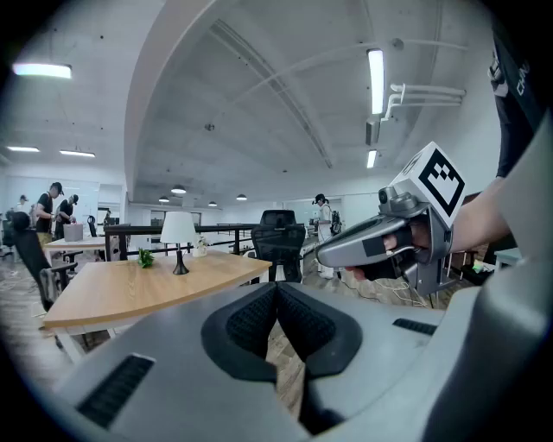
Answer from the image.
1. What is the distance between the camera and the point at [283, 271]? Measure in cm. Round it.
Approximately 127 cm.
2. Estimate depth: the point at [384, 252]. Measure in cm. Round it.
The depth is 11 cm.
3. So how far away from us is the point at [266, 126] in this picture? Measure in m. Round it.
That's 3.28 m.
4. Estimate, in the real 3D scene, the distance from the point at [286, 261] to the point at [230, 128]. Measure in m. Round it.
Just about 3.89 m.
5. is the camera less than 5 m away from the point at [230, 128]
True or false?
true
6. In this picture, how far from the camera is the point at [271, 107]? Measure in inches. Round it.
I'd estimate 101 in.
